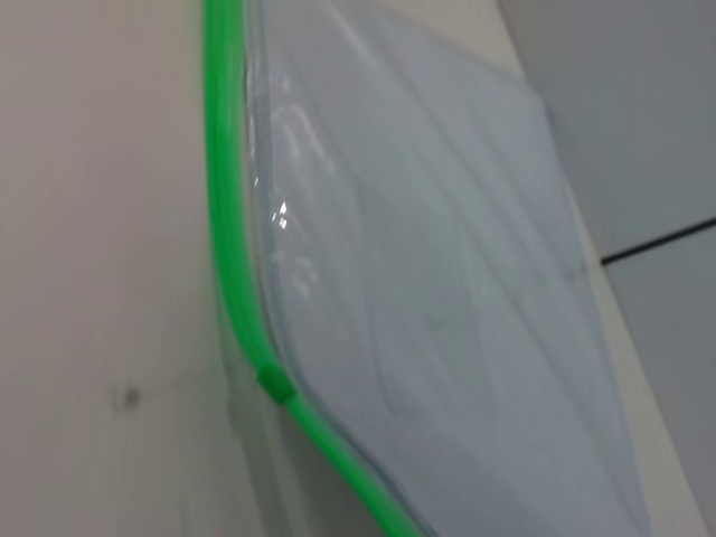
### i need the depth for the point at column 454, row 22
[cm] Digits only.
38

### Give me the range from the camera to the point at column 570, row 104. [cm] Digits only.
41

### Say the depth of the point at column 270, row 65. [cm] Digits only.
27

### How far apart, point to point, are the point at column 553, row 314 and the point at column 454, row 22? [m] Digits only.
0.17

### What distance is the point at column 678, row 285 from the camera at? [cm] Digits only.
38

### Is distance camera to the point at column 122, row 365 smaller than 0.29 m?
Yes.

